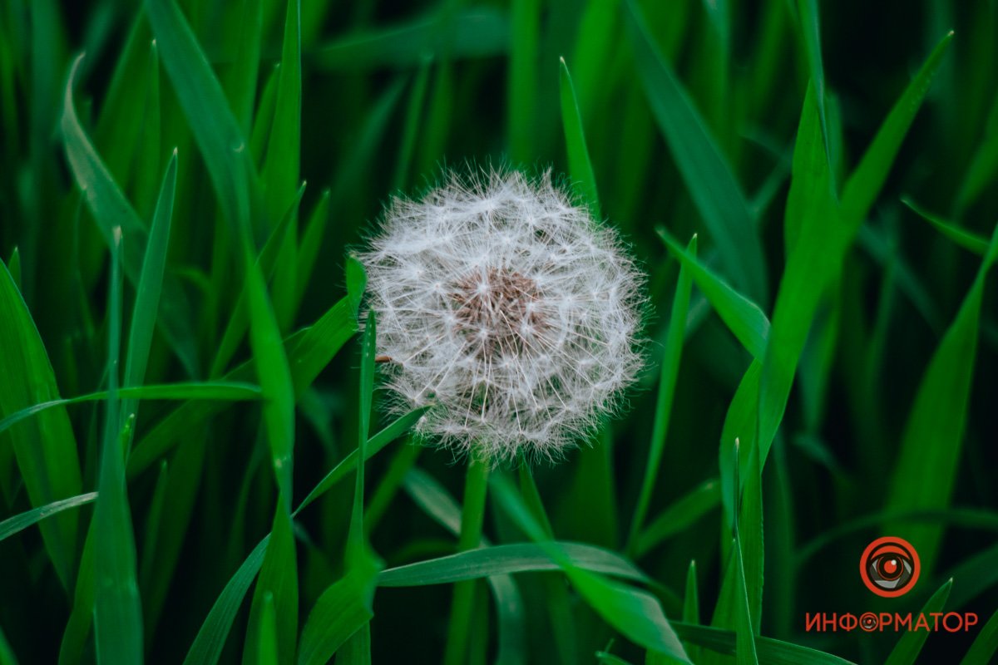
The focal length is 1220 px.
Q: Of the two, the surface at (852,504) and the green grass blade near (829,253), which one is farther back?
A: The surface at (852,504).
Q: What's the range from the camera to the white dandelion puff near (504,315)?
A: 19.0 centimeters.
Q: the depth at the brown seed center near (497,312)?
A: 18.9 centimeters.
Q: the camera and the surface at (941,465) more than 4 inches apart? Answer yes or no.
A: Yes.
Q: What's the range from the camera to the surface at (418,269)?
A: 19.9 centimeters.
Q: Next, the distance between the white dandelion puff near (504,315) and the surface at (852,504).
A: 8.0 centimeters.
